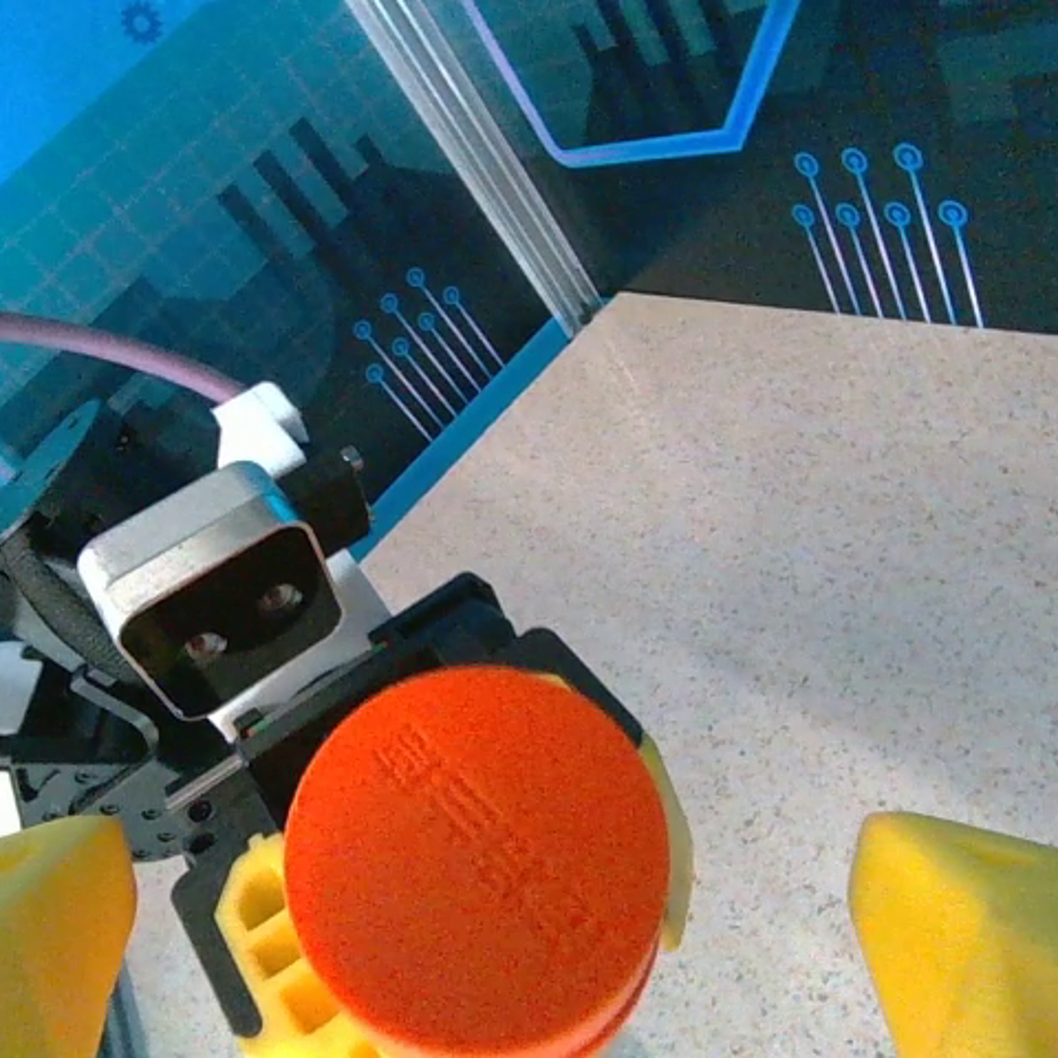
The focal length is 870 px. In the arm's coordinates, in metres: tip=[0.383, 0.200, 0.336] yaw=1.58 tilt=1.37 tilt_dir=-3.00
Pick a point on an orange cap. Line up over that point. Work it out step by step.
Orange cap: at (477, 860)
Where the gripper would land: (545, 905)
Error right in the image ≈ -0.007 m
Error up in the image ≈ 0.005 m
Image right, in the arm's axes = (cos(yaw), sin(yaw)) = (cos(1.58), sin(1.58)) = (-0.009, 1.000)
Image up, in the arm's axes = (-sin(yaw), cos(yaw)) = (-1.000, -0.009)
Move = error right × image right + error up × image up = -0.007 × (-0.009, 1.000) + 0.005 × (-1.000, -0.009) = (-0.005, -0.007) m
New position = tip + move = (0.383, 0.200) + (-0.005, -0.007) = (0.378, 0.193) m
Length of the move = √((-0.005)² + (-0.007)²) = 0.009 m
Lined up before the move (within 0.02 m)? 0.009 < 0.02, so yes
